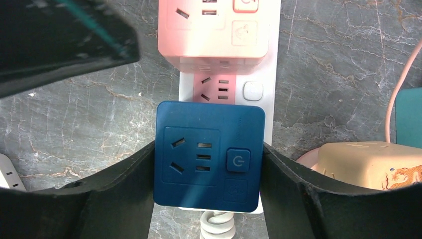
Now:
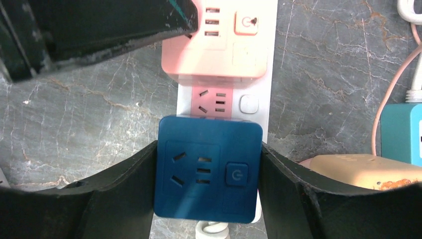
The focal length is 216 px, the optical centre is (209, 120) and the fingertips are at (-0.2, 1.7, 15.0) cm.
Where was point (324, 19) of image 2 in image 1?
[333, 0]
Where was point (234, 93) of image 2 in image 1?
[237, 79]
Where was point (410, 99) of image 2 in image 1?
out of view
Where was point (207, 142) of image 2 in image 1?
[206, 127]
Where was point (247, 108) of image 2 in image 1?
[251, 95]
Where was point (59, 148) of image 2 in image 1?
[65, 139]
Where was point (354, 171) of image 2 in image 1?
[365, 157]
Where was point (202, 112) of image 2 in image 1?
[204, 100]
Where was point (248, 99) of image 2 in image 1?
[251, 86]
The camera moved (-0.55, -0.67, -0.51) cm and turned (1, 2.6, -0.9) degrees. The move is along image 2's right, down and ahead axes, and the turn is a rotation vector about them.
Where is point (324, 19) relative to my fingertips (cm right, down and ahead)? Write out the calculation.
Same point in image 1: (333, 0)
Lens distortion: small
Corrected for the turn = (333, 0) rotated by (-1, -2.6, 0.9) degrees = (321, 10)
Disparity in y = 10 - 19 = -9 px, too small to triangulate
Depth ≈ 20.8 cm
Right of the camera = (x - centre x) · depth / focal length = (324 - 209) · 20.8 / 216 = 11.1 cm
Down from the camera = (y - centre y) · depth / focal length = (19 - 120) · 20.8 / 216 = -9.7 cm
From the fingertips = (right, down, depth) - fingertips = (11.1, -9.7, 20.8) - (-0.2, 1.7, 15.0) = (11.3, -11.4, 5.8) cm
Would closing now pinch that exact spot? no
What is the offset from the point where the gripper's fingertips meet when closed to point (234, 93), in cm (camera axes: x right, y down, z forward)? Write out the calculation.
Same point in image 1: (237, 79)
Lens distortion: small, but the shift is too small to rely on once the turn is undone
Depth ≈ 17.8 cm
Right of the camera = (x - centre x) · depth / focal length = (234 - 209) · 17.8 / 216 = 2.1 cm
Down from the camera = (y - centre y) · depth / focal length = (93 - 120) · 17.8 / 216 = -2.2 cm
From the fingertips = (right, down, depth) - fingertips = (2.1, -2.2, 17.8) - (-0.2, 1.7, 15.0) = (2.3, -3.9, 2.8) cm
Would closing now pinch that exact spot? no
